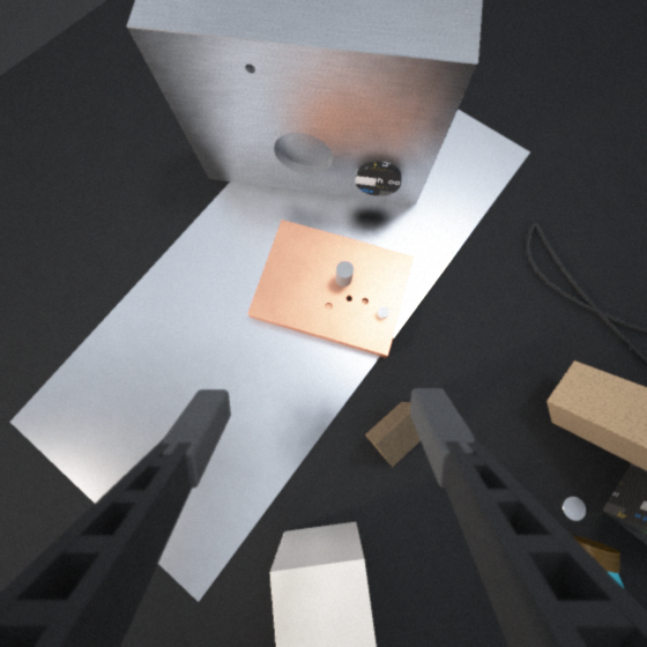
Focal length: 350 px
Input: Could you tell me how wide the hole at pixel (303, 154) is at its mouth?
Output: 5 cm
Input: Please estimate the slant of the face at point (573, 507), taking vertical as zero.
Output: 90°
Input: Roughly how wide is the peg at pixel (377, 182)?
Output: 4 cm
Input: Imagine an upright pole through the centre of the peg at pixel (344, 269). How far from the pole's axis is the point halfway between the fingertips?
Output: 11 cm
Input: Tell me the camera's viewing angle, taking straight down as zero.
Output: 13°
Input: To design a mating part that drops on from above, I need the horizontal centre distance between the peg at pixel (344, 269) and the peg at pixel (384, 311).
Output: 5 cm
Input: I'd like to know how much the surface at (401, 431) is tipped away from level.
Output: 65°
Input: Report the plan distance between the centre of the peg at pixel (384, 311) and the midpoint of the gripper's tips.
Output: 9 cm
